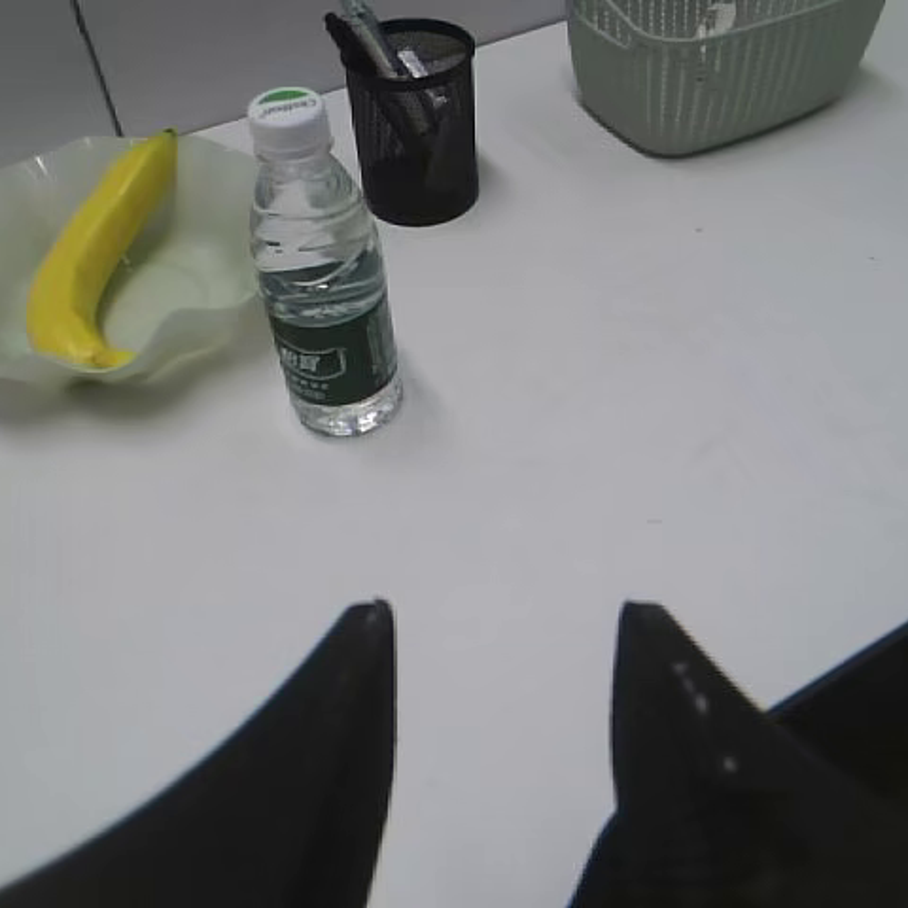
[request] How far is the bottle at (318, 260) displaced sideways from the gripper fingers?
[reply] Left by 0.075 meters
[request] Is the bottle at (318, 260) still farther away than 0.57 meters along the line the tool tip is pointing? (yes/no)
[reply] No
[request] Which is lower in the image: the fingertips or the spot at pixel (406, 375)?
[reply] The fingertips
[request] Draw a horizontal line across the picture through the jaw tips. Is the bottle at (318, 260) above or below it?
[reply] Above
